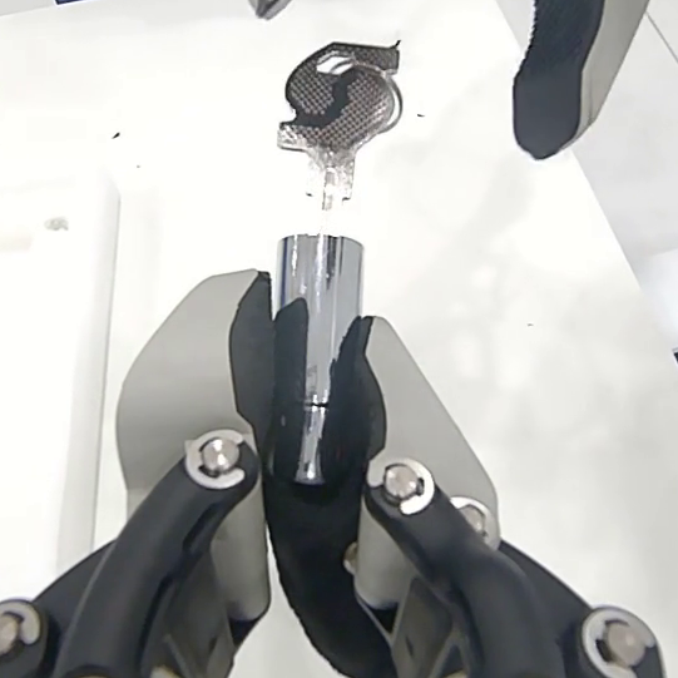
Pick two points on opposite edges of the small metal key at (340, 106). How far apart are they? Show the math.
Actual span: about 3.4 cm
Edge pixels: (336, 202), (343, 43)
Span in pixels = sqrt((343 - 336)^2 + (202 - 43)^2) = 159 px
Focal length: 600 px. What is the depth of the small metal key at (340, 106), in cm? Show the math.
Depth = focal length * actual span / span in pixels = 600 * 3.4 / 159 = 12.8 cm
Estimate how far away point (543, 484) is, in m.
0.354
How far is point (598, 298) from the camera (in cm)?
40.6
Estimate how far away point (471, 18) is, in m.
0.540
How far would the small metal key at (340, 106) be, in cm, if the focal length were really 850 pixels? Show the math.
Depth = focal length * actual span / span in pixels = 850 * 3.4 / 159 = 18.2 cm
